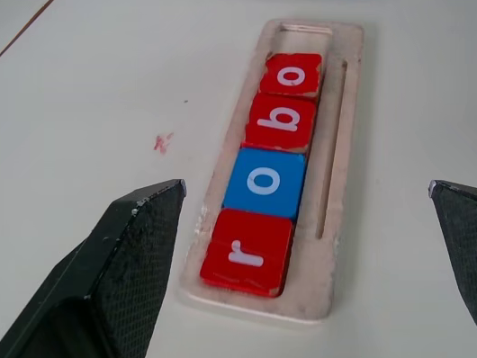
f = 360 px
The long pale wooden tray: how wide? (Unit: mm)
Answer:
Something like 60 millimeters.
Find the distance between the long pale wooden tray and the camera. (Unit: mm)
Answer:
Close to 159 millimeters.
